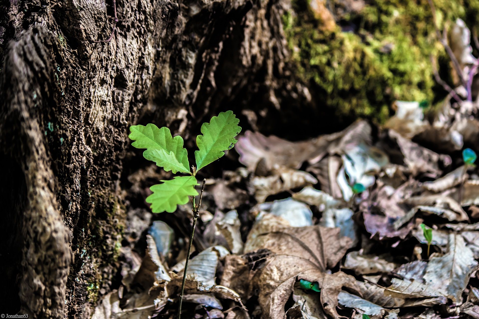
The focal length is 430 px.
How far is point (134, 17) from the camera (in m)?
0.32
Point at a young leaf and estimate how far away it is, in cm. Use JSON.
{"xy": [216, 138], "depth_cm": 28.6}
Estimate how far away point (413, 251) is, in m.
0.36
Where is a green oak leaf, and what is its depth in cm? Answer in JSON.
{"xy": [161, 147], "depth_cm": 28.3}
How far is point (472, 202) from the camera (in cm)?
41.3
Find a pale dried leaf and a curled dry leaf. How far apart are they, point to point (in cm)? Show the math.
Pale dried leaf: at (280, 182), depth ≈ 45.4 cm
Curled dry leaf: at (279, 149), depth ≈ 50.5 cm
Offset across the image ≈ 3.5 cm
Depth offset = 50.5 - 45.4 = 5.1 cm
Distance = sqrt(offset across the image^2 + depth offset^2) = sqrt(3.5^2 + 5.1^2) = 6.2 cm
